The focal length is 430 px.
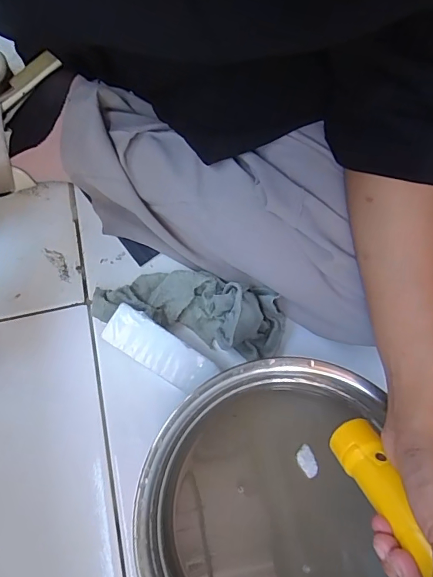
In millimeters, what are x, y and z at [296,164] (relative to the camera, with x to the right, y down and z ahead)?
(66, -104, 358)

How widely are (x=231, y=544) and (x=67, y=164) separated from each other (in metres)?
0.514

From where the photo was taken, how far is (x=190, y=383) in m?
0.384

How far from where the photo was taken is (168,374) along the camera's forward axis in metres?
0.384

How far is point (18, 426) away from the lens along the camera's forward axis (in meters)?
0.412

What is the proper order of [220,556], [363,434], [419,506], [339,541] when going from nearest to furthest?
[419,506] < [363,434] < [339,541] < [220,556]

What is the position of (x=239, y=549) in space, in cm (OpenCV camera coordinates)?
(2.9, 33.7, 57.5)

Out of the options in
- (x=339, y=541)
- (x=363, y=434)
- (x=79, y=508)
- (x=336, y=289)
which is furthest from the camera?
(x=339, y=541)

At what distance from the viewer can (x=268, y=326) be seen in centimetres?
41.9

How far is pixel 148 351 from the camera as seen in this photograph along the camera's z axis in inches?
15.12

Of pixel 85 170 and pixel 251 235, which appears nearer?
pixel 251 235

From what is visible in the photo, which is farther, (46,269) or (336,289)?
(46,269)

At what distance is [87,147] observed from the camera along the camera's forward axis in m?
0.421

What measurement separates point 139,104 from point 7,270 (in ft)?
0.744

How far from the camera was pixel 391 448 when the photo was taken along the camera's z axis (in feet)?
0.929

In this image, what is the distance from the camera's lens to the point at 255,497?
604 mm

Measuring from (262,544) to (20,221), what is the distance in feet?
1.624

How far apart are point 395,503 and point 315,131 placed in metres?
0.277

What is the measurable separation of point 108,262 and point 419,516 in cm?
34.3

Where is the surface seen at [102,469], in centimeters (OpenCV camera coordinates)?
(-10.5, 16.6, 40.2)

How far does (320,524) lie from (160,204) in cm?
43.4

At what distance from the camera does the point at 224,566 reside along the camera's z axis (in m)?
0.570

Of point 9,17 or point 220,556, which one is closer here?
point 9,17
